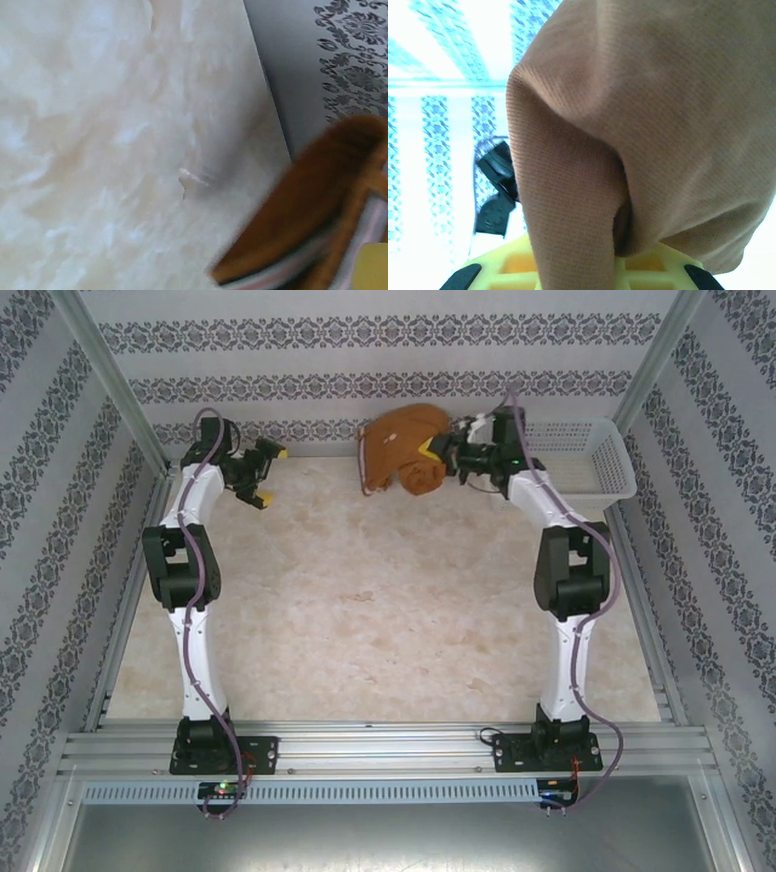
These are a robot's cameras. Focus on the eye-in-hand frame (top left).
Q: Please tell me the depth of point (355, 132) as seen from the camera. Roughly is fine.
A: 0.30 metres
Q: between point (142, 131) and point (258, 65) which is further from camera
A: Point (258, 65)
Q: Camera-to-point (172, 61) range? Roughly is fine.
A: 0.24 metres
Q: I'd like to know the distance between point (142, 131) and point (355, 132). Roughly is fine.
A: 0.16 metres
Q: Which is closer to the camera if you compare point (123, 79) and point (159, 110)?
A: Point (123, 79)
Q: distance camera point (0, 89)
Roughly is fine.
A: 0.16 metres
Q: What's the straight distance from point (172, 61) over to point (123, 79)? Roughly is fine.
A: 0.04 metres
